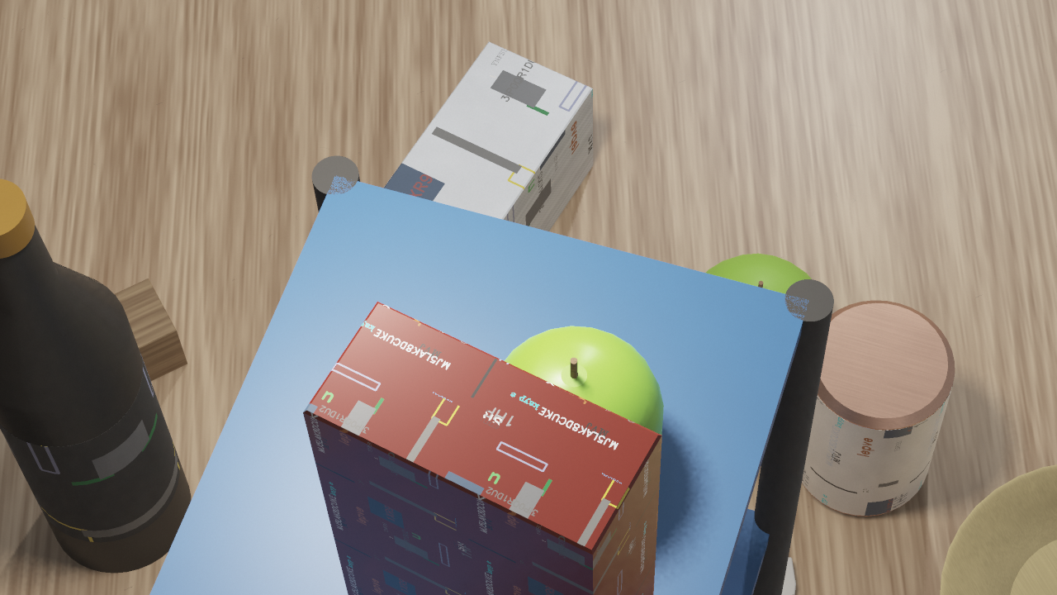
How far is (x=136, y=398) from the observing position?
1.074 meters

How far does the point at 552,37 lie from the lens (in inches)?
53.64

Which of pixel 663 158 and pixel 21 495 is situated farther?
pixel 663 158

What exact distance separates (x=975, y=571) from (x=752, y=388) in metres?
0.410

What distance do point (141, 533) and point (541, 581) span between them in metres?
0.600

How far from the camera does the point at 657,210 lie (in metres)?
1.297

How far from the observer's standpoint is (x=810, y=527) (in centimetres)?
119.3

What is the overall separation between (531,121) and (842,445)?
256 millimetres

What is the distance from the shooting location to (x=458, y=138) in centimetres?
123.1

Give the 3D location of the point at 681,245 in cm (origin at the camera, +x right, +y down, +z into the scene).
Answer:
(8.8, -3.0, 128.5)

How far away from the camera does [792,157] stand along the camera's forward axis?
1.313m

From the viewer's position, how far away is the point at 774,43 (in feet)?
4.448

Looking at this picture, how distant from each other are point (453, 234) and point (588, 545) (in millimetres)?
287

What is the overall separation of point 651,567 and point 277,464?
0.616ft

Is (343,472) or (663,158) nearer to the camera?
(343,472)

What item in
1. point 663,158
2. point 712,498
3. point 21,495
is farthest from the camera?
point 663,158

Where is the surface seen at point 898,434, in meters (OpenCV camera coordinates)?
(0.184, 0.068, 1.108)

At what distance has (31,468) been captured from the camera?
1.094m

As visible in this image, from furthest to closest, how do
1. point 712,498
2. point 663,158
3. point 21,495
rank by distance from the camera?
point 663,158
point 21,495
point 712,498

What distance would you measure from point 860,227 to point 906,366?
187mm

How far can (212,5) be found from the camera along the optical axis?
138.2 centimetres

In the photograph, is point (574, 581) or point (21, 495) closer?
point (574, 581)

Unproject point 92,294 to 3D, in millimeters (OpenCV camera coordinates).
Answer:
(-202, -1, 1031)
